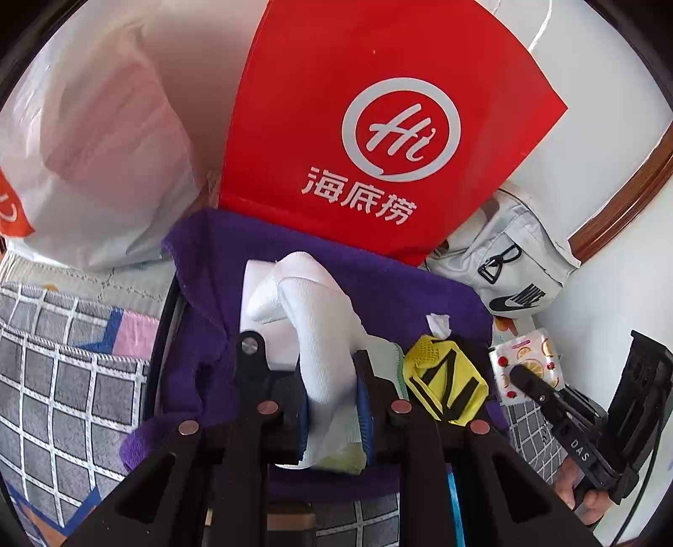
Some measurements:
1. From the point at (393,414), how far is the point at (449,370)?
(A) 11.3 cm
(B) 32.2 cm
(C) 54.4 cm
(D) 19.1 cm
(D) 19.1 cm
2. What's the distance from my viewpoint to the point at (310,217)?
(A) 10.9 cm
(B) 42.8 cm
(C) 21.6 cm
(C) 21.6 cm
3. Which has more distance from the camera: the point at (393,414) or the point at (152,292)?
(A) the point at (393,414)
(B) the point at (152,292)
(B) the point at (152,292)
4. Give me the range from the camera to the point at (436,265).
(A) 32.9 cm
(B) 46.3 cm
(A) 32.9 cm
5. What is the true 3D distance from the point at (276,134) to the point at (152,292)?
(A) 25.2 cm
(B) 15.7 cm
(B) 15.7 cm
